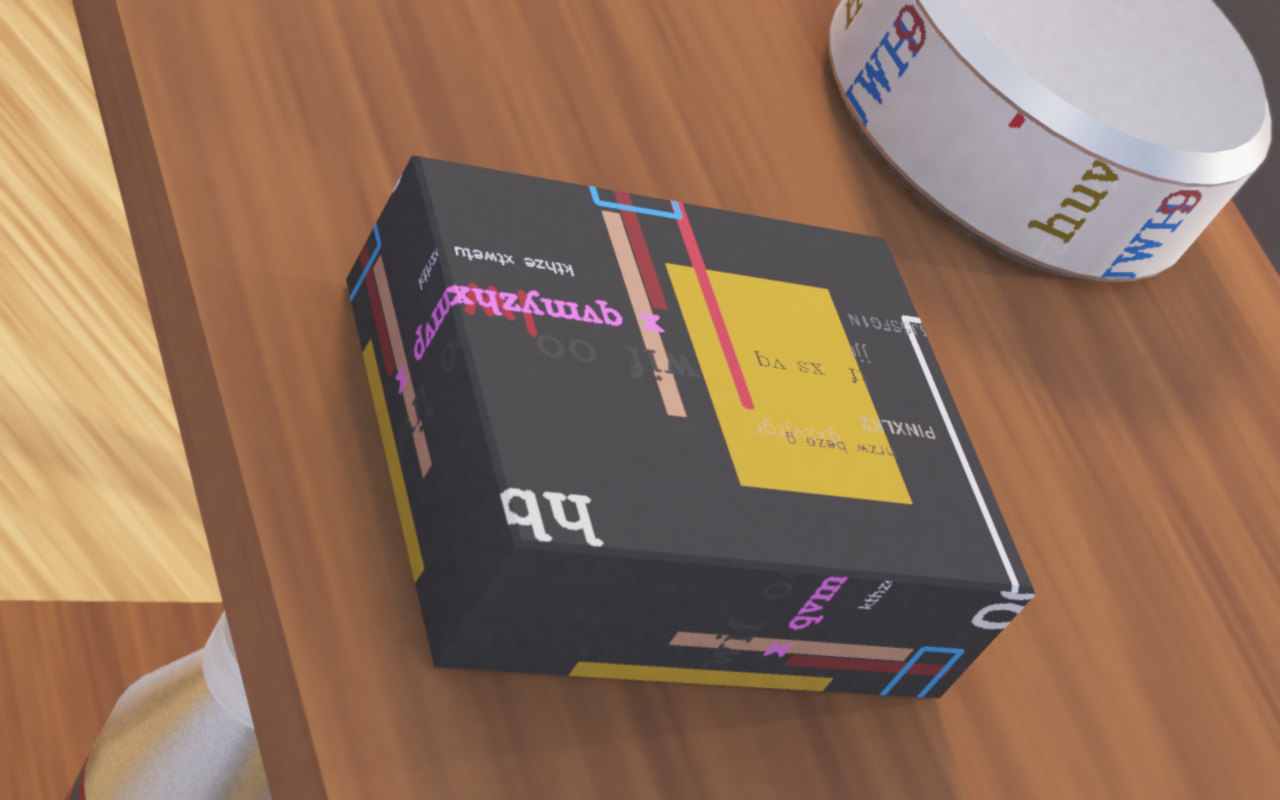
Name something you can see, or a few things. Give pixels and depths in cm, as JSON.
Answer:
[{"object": "can", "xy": [1058, 121], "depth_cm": 42.6}]

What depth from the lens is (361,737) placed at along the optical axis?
0.305 meters

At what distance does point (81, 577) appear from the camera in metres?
0.670

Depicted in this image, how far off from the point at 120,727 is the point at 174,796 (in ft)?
0.070

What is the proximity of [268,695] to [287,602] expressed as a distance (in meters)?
0.013

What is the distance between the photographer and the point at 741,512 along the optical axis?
32.3 cm

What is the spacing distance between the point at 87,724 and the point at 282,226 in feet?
0.965

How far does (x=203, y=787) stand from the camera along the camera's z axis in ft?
1.574

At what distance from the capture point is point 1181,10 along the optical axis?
1.550 feet

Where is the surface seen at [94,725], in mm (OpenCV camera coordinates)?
(-143, 86, 621)

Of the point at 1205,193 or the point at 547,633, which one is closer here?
the point at 547,633

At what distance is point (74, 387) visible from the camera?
0.716m

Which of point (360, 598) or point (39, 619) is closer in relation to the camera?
point (360, 598)

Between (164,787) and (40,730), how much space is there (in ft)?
0.471

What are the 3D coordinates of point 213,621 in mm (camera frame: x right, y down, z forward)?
(-119, 62, 661)

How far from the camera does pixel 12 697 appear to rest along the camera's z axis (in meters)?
0.615

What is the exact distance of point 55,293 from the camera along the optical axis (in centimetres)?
73.8

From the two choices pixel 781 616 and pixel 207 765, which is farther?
pixel 207 765
